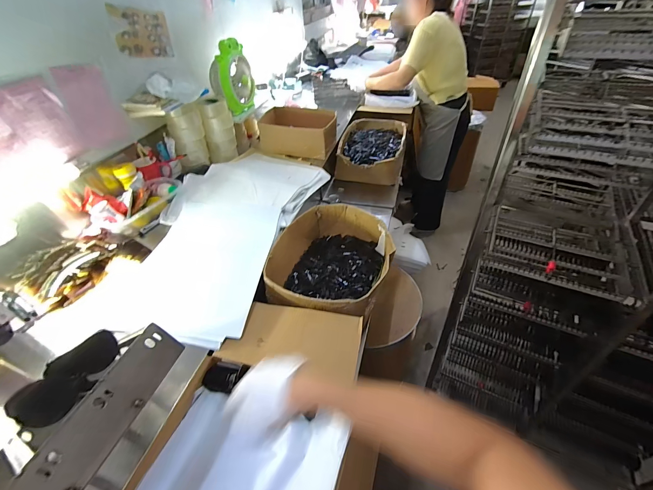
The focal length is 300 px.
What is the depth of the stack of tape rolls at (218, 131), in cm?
123.1
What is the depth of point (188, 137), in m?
1.096
